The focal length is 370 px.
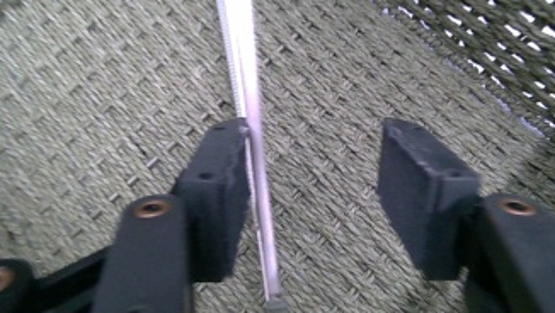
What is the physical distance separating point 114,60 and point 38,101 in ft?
0.169

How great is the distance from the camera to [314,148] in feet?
0.683

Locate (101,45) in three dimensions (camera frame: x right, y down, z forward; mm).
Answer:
(-111, -70, 235)

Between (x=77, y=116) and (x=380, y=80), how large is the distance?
182 millimetres

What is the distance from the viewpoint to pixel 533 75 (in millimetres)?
184

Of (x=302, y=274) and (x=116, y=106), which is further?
(x=116, y=106)

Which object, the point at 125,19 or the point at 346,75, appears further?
the point at 125,19

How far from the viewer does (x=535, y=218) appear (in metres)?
0.068

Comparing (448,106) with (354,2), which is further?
(354,2)

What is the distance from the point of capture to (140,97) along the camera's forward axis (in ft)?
0.734

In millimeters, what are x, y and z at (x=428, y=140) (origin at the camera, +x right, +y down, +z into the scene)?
(38, -4, 93)

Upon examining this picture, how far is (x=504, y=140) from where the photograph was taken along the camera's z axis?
7.96 inches

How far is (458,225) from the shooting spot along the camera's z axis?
0.079 metres

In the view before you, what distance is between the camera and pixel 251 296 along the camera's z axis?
191 millimetres

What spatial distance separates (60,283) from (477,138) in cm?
20.6

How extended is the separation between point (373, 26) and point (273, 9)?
64 millimetres

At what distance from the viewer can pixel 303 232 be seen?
0.646 ft
